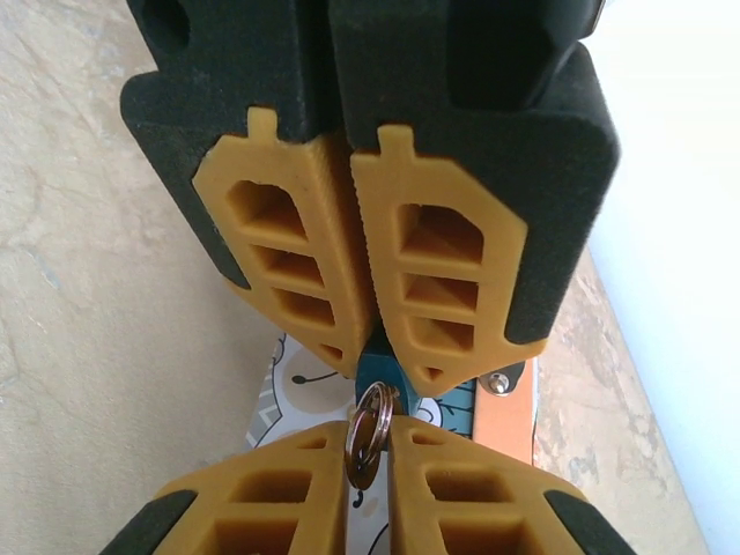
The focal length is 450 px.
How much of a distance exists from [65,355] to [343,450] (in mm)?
139

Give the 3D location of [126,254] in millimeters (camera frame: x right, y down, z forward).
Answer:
(-104, -9, 191)

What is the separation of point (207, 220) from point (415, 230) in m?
0.031

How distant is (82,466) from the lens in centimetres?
15.8

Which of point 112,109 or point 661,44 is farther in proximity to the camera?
point 661,44

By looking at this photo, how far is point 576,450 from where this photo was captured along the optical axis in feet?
1.305

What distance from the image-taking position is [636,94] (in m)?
0.587

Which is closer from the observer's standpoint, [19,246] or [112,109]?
[19,246]

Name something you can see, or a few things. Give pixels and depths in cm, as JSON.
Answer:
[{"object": "padlock", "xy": [379, 374], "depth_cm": 8.8}, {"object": "key", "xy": [365, 450], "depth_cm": 8.3}]

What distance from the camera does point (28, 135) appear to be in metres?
0.179

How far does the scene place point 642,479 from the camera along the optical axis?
47.3 cm

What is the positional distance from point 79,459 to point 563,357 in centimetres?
40.0

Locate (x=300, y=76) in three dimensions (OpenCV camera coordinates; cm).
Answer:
(-0.7, -1.9, 4.4)

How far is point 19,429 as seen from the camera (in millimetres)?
150

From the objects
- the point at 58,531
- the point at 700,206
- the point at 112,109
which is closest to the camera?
the point at 58,531

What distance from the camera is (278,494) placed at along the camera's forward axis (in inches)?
2.93

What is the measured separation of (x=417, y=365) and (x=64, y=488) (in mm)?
145

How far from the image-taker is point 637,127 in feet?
1.944
